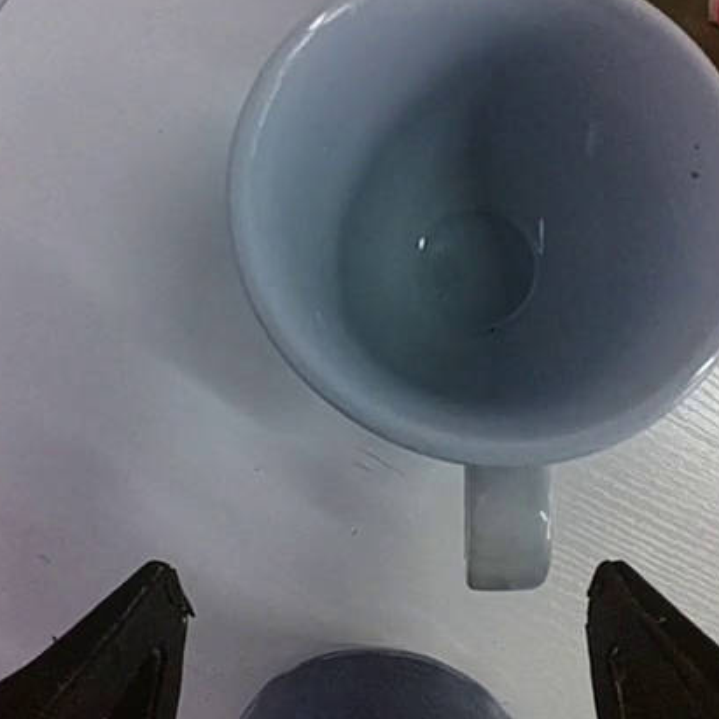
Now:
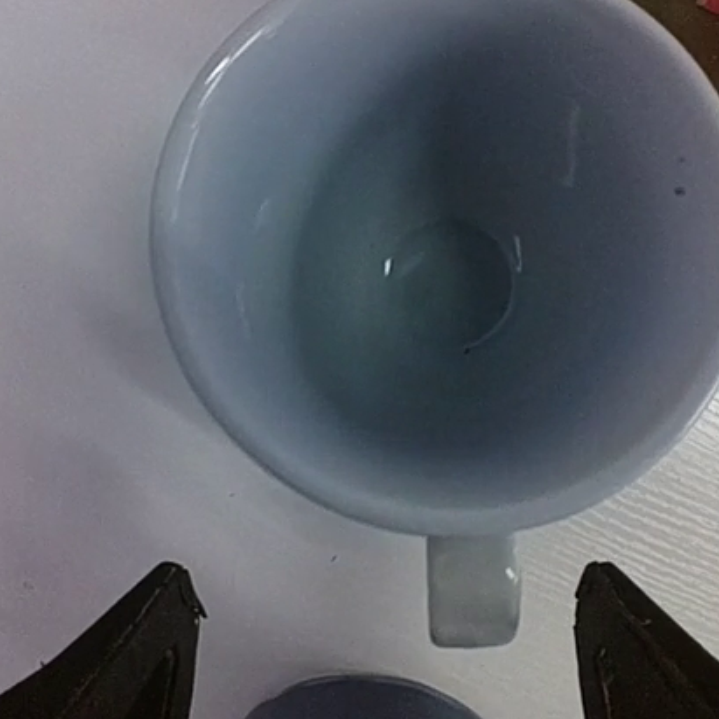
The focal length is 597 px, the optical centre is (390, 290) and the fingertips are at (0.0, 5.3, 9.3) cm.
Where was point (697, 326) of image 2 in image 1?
[704, 303]
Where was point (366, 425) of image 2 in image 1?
[408, 379]
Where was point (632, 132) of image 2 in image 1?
[652, 124]
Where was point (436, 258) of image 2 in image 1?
[463, 243]
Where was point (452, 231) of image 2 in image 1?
[479, 218]
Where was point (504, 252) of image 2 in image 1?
[526, 236]
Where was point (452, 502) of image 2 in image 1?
[495, 435]
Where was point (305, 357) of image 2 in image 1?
[352, 320]
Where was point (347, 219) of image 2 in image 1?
[385, 202]
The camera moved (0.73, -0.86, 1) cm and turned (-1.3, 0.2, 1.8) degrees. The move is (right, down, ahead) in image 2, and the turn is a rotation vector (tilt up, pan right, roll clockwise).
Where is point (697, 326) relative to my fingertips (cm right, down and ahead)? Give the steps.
Match in image 1: (704, 303)
Lens distortion: too large to triangulate
Estimated depth ≈ 7.6 cm
Right of the camera ≈ 4.3 cm
Down from the camera ≈ 0.5 cm
From the fingertips = (right, down, depth) - fingertips = (4.3, 0.5, 7.6) - (0.0, 5.3, 9.3) = (4.3, -4.8, -1.7) cm
Between the fingers? no
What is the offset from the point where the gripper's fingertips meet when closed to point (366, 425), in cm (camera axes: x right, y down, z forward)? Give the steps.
Match in image 1: (408, 379)
Lens distortion: small
Corrected for the turn = (408, 379) rotated by (1.3, -0.2, -1.8) degrees = (408, 365)
Disparity in y = 365 - 425 = -60 px
Pixels from centre = 365 - 290 = 75 px
Depth = (focal length * move down - pixels from centre * move ahead) / disparity = (597 * (-0.86) - 75 * 1) / (-60) = (-513.42 - 75) / (-60) = -588.42 / (-60) = 9.8 cm
Right of the camera = (x - centre x) * depth / focal length = (366 - 390) * 9.8 / 597 = -0.4 cm
Down from the camera = (y - centre y) * depth / focal length = (425 - 290) * 9.8 / 597 = 2.2 cm
From the fingertips = (right, down, depth) - fingertips = (-0.4, 2.2, 9.8) - (0.0, 5.3, 9.3) = (-0.4, -3.1, 0.5) cm
Between the fingers? no
